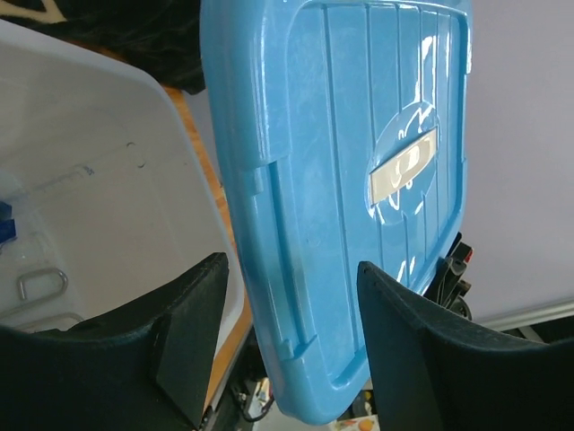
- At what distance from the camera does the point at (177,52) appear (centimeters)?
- Estimated at 55 centimeters.
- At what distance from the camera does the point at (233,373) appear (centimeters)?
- Estimated at 61 centimeters.
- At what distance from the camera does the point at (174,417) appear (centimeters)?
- Estimated at 9 centimeters.
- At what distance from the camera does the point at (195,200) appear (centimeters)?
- Estimated at 34 centimeters.
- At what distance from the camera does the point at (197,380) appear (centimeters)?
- Estimated at 10 centimeters.
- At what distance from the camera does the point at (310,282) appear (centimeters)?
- Estimated at 17 centimeters.
